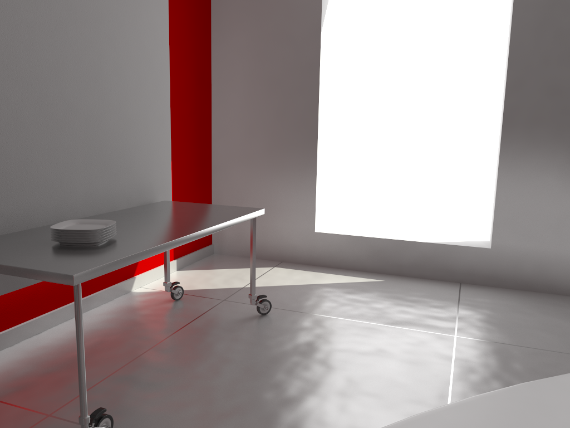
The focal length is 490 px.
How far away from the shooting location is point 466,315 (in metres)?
3.19

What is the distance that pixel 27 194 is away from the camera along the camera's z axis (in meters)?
2.29

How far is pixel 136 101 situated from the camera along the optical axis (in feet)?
9.74

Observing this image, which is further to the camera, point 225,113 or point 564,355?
point 225,113

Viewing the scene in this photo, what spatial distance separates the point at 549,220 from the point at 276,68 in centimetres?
243

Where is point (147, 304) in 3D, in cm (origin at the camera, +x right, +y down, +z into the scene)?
(-91, 60, 326)

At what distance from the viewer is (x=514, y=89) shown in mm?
3541

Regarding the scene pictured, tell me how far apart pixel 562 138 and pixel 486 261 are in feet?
3.37

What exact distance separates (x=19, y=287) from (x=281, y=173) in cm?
242

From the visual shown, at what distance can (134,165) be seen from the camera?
300cm

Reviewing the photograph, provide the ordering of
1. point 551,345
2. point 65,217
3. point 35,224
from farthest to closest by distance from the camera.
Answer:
1. point 551,345
2. point 65,217
3. point 35,224

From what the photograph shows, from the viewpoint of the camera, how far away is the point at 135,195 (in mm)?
3032

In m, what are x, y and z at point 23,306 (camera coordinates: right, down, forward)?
(-1.42, 0.50, 2.68)

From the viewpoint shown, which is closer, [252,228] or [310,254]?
[252,228]

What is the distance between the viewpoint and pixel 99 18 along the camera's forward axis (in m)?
2.63

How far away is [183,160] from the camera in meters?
4.06

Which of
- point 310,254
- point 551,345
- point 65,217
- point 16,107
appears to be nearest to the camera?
point 16,107

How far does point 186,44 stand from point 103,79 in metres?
1.43

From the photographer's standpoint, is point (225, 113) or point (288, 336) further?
point (225, 113)

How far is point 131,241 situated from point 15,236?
1.68 feet

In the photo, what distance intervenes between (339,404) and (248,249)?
2502mm

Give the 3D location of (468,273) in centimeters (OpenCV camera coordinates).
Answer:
(143, 47, 384)

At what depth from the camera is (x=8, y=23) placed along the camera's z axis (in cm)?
213
